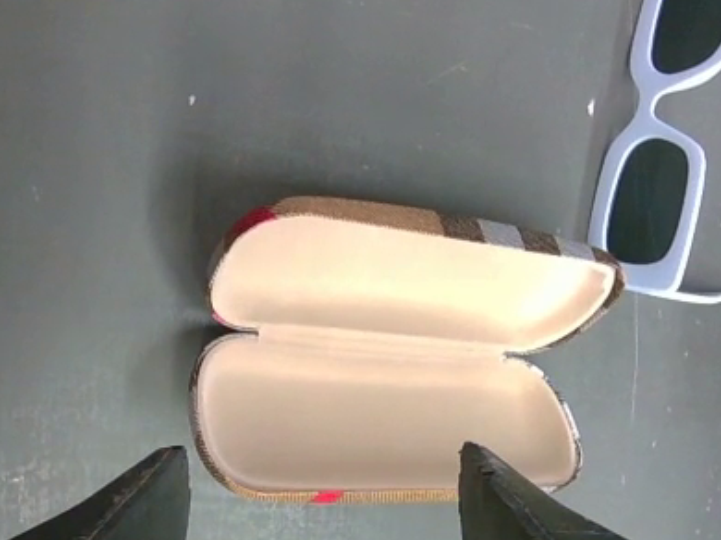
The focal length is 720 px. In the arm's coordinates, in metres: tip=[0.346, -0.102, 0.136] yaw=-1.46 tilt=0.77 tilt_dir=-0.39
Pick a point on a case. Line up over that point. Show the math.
Case: pixel (387, 320)
Spot straight below the gripper: (194, 370)
Error right in the picture ~ 0.078 m
Error up in the picture ~ 0.011 m
Picture right, in the arm's axes = (cos(yaw), sin(yaw)) = (cos(-1.46), sin(-1.46)) = (0.111, -0.994)
Picture up, in the arm's axes = (-sin(yaw), cos(yaw)) = (0.994, 0.111)
Move = error right * picture right + error up * picture up = 0.078 * (0.111, -0.994) + 0.011 * (0.994, 0.111) = (0.020, -0.076) m
Target = tip + move = (0.346, -0.102) + (0.020, -0.076) = (0.366, -0.178) m
Distance to move = sqrt(0.020**2 + (-0.076)**2) = 0.079 m
Lined up before moving (within 0.02 m)? 0.079 >= 0.02, so no
